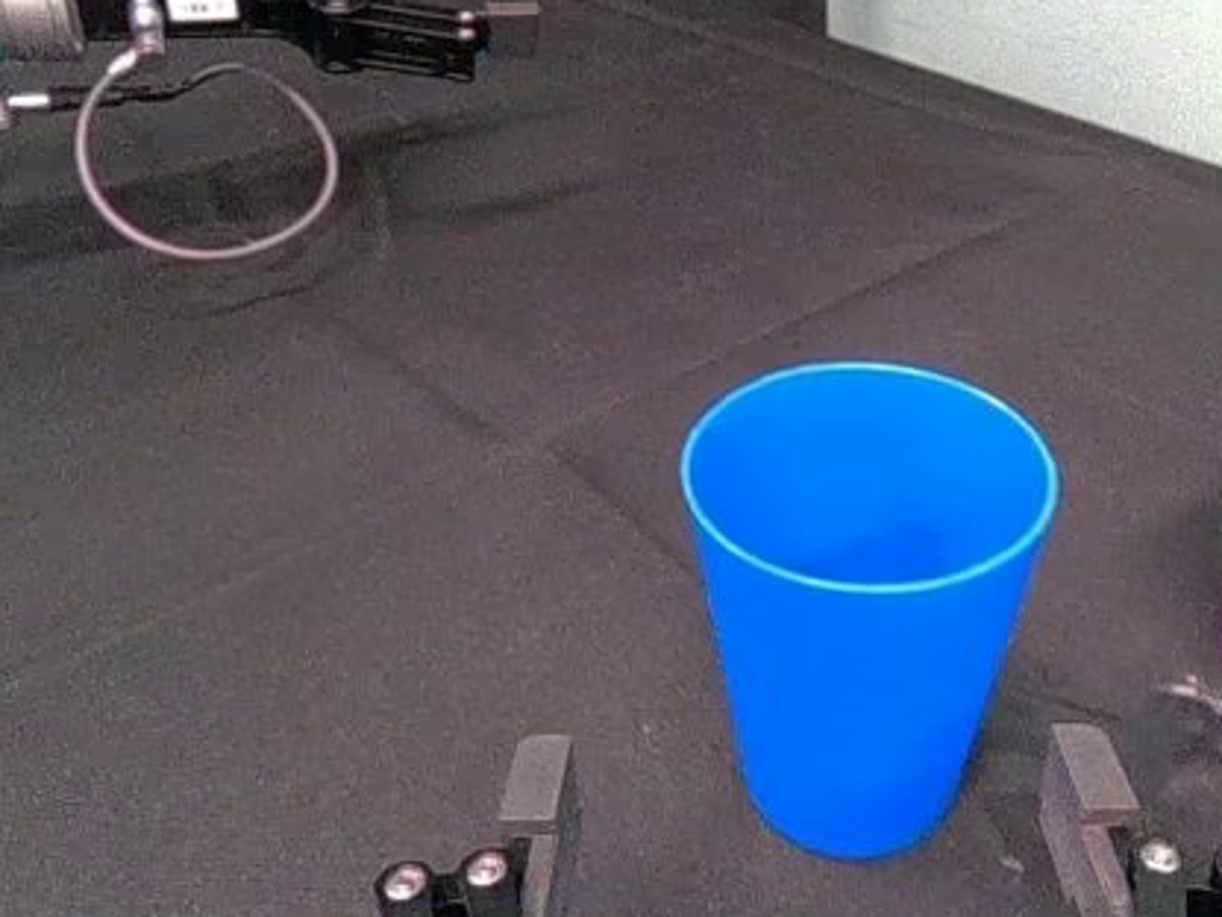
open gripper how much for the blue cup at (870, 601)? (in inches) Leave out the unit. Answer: 2.2
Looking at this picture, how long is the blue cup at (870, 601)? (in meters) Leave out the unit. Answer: 0.092
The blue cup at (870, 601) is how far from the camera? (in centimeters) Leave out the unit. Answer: 17.4
